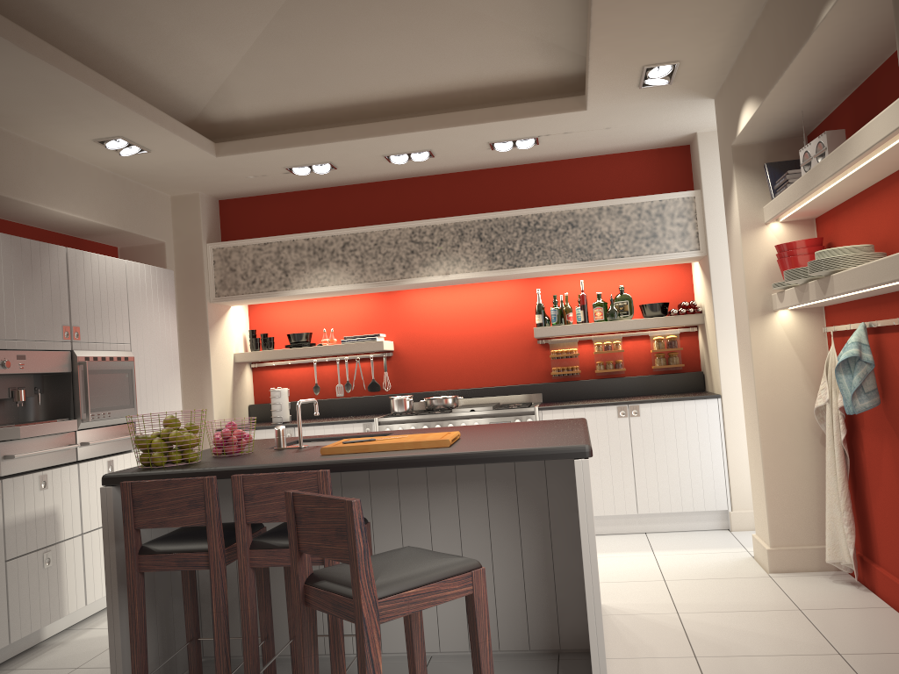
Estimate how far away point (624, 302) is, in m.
6.56
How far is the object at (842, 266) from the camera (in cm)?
369.6
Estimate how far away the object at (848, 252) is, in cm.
371.6
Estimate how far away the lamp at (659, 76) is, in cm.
462.0
